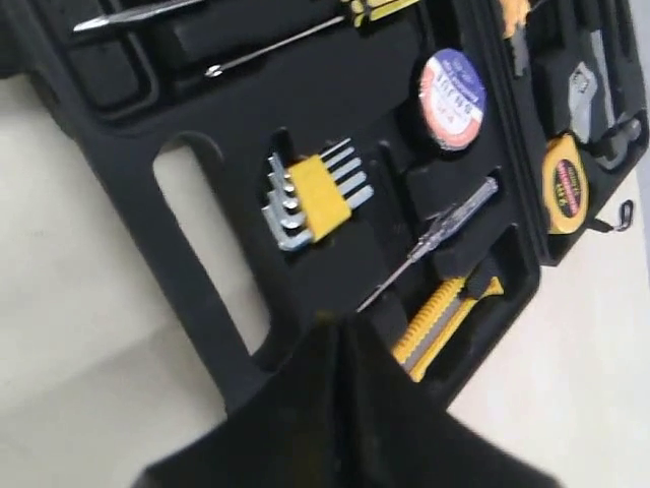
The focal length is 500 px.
The slim yellow-black utility knife seen at (442,320) vs the point at (472,401): is the first one farther from the camera? -> no
Looking at this photo, what's the depth of the black moulded-plastic toolbox seen at (376,102)? Reply in plain English. -> Close to 23.2 centimetres.
Find the depth of the point at (485,92). Reply in plain English. -> That's 28.2 centimetres.
Taking the point at (142,172) as the closer one, how much farther is the point at (530,272)? Reply in plain English. -> I'd say 16.5 centimetres.
For the point at (579,76) and the point at (514,173), whose distance to the camera is larger? Reply in plain English. -> It would be the point at (579,76).
how far away is the point at (510,341) from the camera in this shot
Reply in plain English. -> Its depth is about 35.5 centimetres.
In the actual world, the point at (530,272) is how far from the black moulded-plastic toolbox seen at (376,102)? Reply in plain English. -> Roughly 16.6 centimetres.
